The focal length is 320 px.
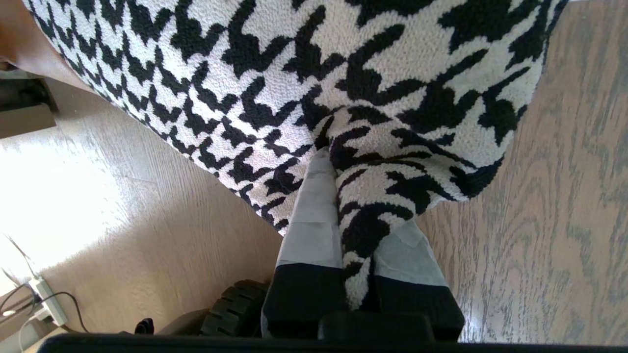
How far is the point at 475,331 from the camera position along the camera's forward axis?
352 mm

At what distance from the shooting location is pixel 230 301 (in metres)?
0.416

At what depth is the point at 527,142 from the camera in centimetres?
23.5
